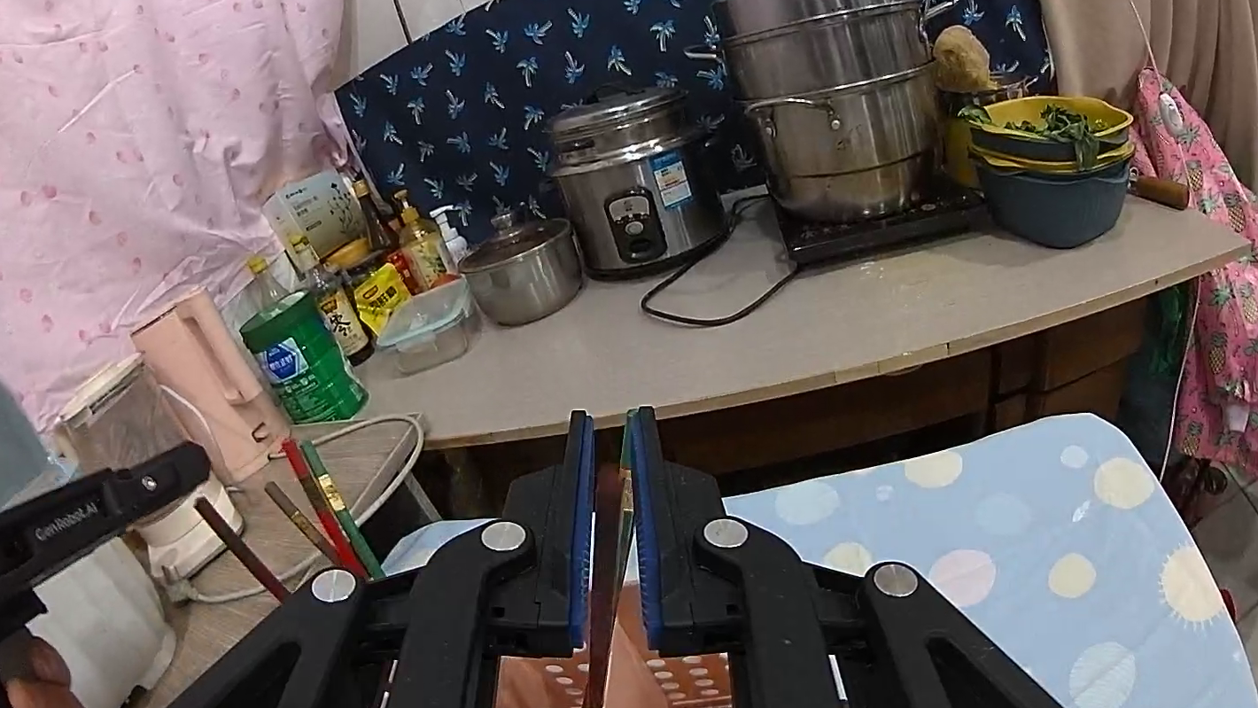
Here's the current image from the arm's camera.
Would a robot be mistaken if it reported that the green detergent bottle at pixel (305, 368) appears left of the rice cooker at pixel (630, 167) in the camera image?
No.
Suppose the green detergent bottle at pixel (305, 368) and the rice cooker at pixel (630, 167) switched positions. On which side of the green detergent bottle at pixel (305, 368) would the rice cooker at pixel (630, 167) then be, right or left?
Left.
